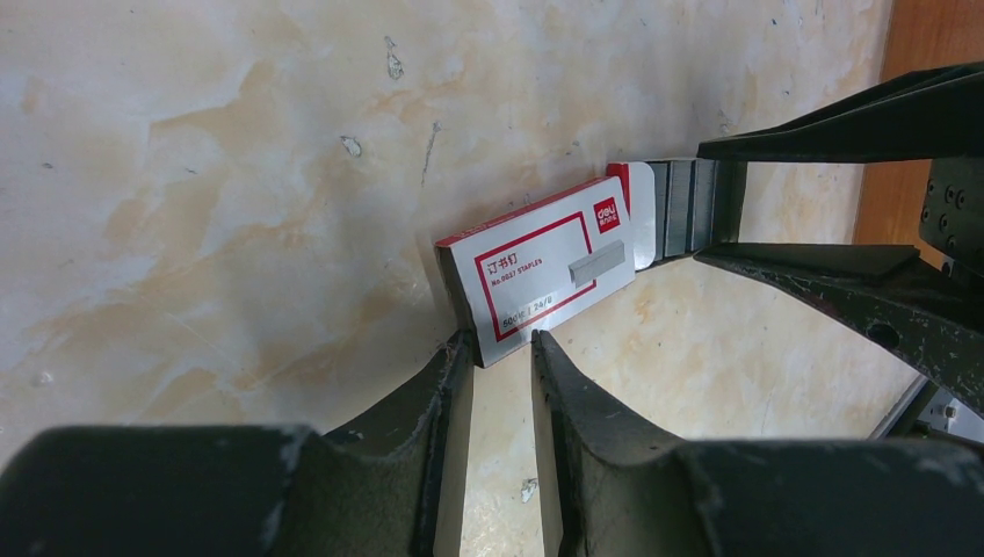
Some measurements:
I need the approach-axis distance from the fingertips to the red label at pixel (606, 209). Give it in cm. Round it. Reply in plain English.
4cm ahead.
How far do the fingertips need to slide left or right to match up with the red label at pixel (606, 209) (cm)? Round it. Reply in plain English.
It comes to 3cm right.
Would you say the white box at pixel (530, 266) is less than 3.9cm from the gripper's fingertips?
Yes.
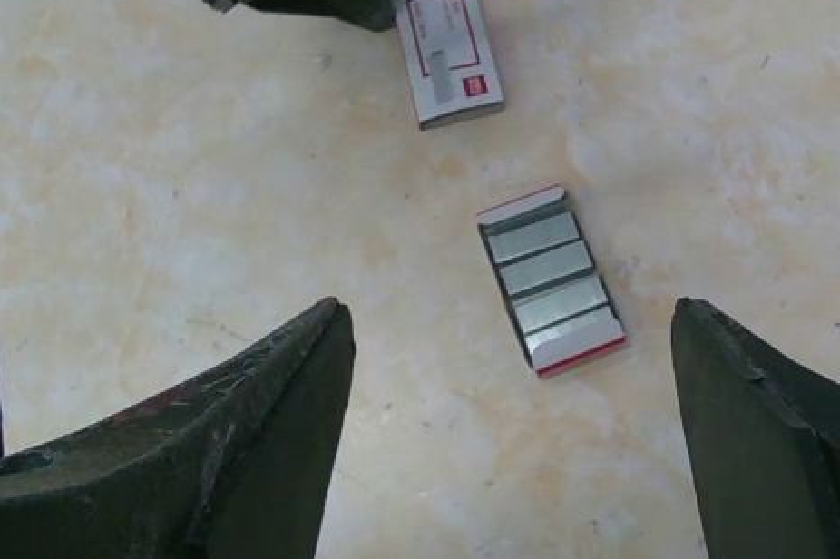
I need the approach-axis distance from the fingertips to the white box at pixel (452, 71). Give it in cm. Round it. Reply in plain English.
19cm ahead.
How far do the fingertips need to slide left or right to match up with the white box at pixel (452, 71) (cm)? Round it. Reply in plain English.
It comes to 3cm left.
